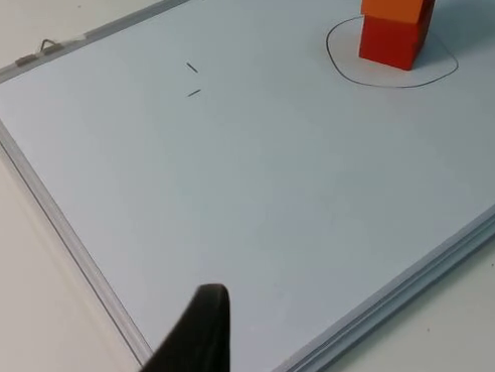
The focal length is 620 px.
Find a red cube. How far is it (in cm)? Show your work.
Position in the image: (391, 42)
Endpoints: (365, 17), (425, 34)
Size in the image = sqrt((425 - 365)^2 + (34 - 17)^2) = 62 px
Physical size ≈ 5.8 cm
Depth = focal length * physical size / size in the image = 620 * 5.8 / 62 = 58.0 cm
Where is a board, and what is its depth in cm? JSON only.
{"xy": [210, 139], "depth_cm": 51.9}
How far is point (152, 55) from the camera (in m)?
0.594
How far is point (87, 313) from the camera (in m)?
0.421
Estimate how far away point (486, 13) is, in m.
0.623
